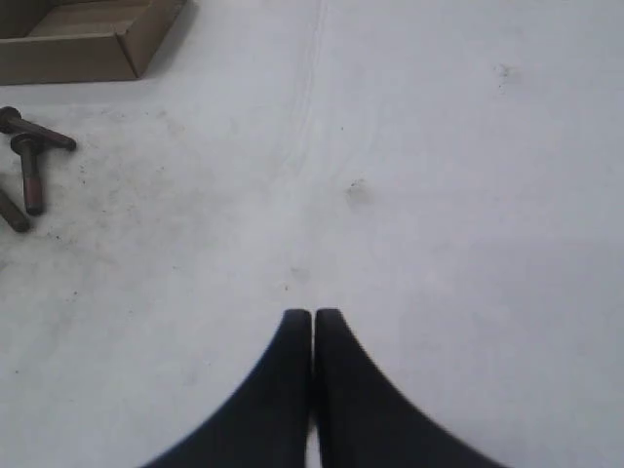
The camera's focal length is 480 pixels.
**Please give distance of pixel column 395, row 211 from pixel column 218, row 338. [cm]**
Roughly 11.7 centimeters

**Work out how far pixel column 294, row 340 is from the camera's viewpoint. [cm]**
Roughly 9.8 centimeters

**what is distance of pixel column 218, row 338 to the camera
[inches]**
Roughly 9.1 inches

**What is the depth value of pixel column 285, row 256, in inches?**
Roughly 10.2 inches

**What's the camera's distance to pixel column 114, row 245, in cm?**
Roughly 27.7 centimeters

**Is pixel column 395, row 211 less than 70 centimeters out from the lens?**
Yes

